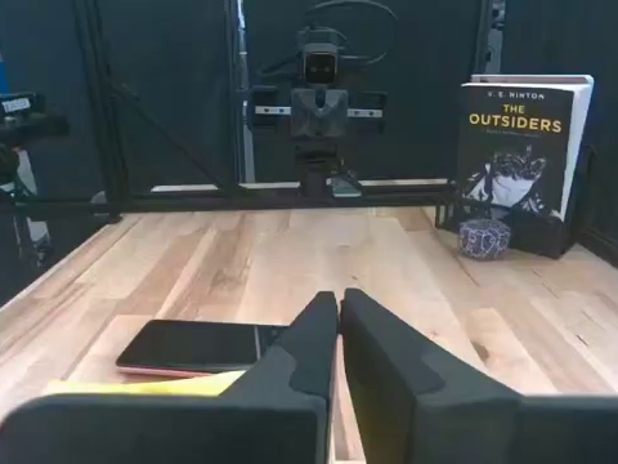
The spot at pixel (x=202, y=98) or the spot at pixel (x=603, y=378): which one is nearer the camera?
spot at pixel (x=603, y=378)

What's the camera depth reading for the spot at pixel (x=572, y=181)? (Unit: mm) A rough figure will do. Digits only.
504

Depth to the spot at pixel (x=479, y=276), please. (Unit: mm) A rough figure will do. Digits only.
504

